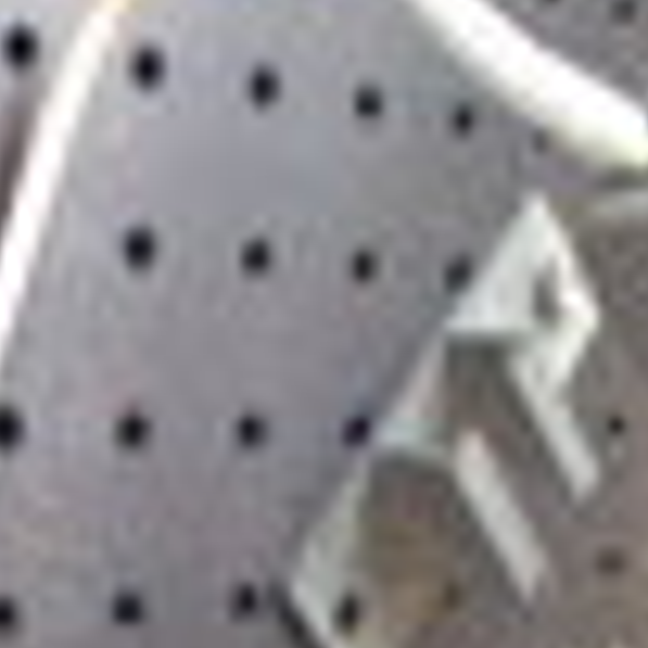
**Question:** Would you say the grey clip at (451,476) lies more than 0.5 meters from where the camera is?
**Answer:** No

